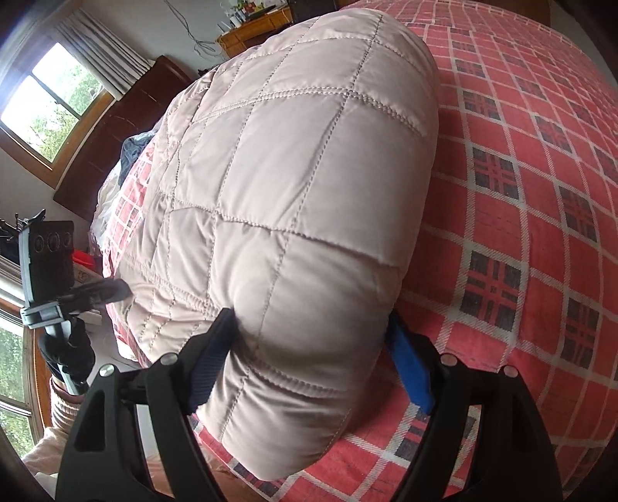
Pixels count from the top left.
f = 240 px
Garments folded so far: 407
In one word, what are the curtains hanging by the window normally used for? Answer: Shading
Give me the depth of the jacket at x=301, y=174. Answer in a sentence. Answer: The depth of the jacket at x=301, y=174 is 9.7 centimeters.
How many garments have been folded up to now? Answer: So far, 407 garments have been folded.
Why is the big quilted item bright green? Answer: It isn't green; it's pale pinkish beige.
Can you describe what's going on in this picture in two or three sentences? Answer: A black gripper with blue pads is holding a puffy, pale quilted item over a surface covered in red checked fabric. On the left, a black-gloved hand holds another black device. Windows with greenery outside and a curtain are visible behind.
